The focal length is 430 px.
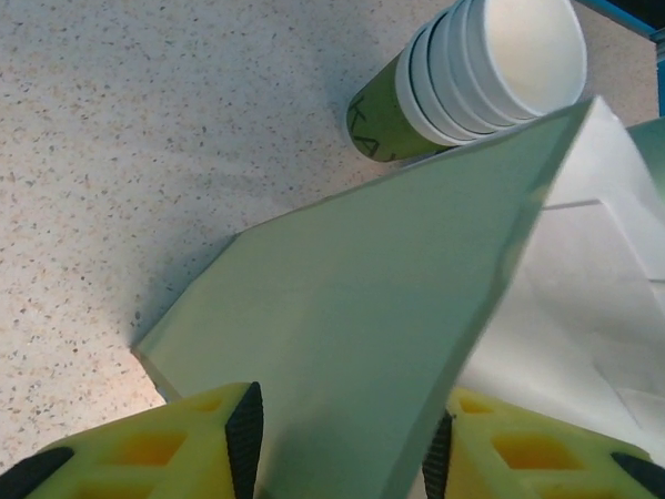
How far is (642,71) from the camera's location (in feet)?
2.085

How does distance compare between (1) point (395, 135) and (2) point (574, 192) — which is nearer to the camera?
(2) point (574, 192)

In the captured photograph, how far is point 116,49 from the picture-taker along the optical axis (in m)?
0.295

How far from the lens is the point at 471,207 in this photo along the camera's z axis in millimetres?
122

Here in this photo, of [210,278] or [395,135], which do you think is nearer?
[210,278]

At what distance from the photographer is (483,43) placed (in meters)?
0.222

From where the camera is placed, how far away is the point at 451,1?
1.489ft

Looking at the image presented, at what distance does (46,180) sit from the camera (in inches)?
10.67

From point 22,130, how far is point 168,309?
14.5cm

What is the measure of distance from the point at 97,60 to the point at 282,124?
13.6 centimetres

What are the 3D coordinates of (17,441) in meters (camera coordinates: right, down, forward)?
(-0.187, 0.115, 0.256)

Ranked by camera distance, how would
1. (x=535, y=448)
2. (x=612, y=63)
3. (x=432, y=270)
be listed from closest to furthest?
1. (x=535, y=448)
2. (x=432, y=270)
3. (x=612, y=63)

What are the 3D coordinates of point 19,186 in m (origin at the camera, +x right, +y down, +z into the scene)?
(-0.193, -0.039, 0.264)

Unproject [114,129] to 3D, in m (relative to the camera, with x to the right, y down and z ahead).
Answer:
(-0.148, -0.082, 0.292)

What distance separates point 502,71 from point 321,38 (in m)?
0.201

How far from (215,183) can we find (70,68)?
118 millimetres

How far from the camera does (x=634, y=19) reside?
2.110ft

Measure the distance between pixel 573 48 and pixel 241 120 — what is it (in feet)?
0.760

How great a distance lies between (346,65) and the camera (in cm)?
38.5

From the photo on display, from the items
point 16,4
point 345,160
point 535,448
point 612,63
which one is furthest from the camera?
point 612,63

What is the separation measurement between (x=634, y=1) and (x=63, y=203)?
77.7 centimetres

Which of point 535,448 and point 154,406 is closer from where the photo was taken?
point 535,448

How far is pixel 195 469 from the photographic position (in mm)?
58
